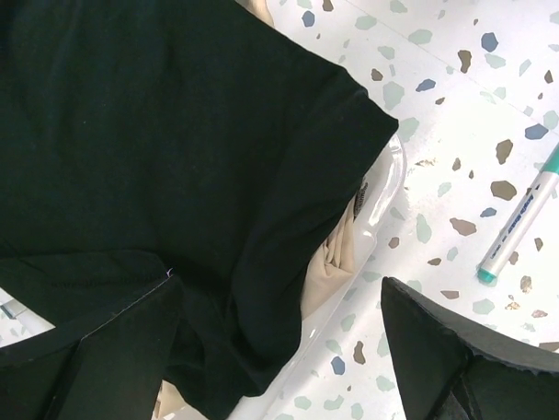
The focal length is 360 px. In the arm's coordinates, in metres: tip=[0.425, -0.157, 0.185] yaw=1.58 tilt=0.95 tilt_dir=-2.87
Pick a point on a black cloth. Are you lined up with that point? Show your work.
Black cloth: pixel (172, 131)
Spot straight below the gripper: (310, 275)
Gap right in the image: about -0.076 m
Gap up in the image: about 0.080 m
Image right, in the arm's axes = (cos(yaw), sin(yaw)) = (cos(1.58), sin(1.58)) = (-0.009, 1.000)
Image up, in the arm's axes = (-sin(yaw), cos(yaw)) = (-1.000, -0.009)
Move = gap right * image right + gap up * image up = -0.076 * (-0.009, 1.000) + 0.080 * (-1.000, -0.009) = (-0.079, -0.077) m
Target = tip + move = (0.425, -0.157) + (-0.079, -0.077) = (0.346, -0.234) m
Distance to move = sqrt((-0.079)^2 + (-0.077)^2) = 0.110 m
Lined up (within 0.02 m)? 0.110 >= 0.02, so no
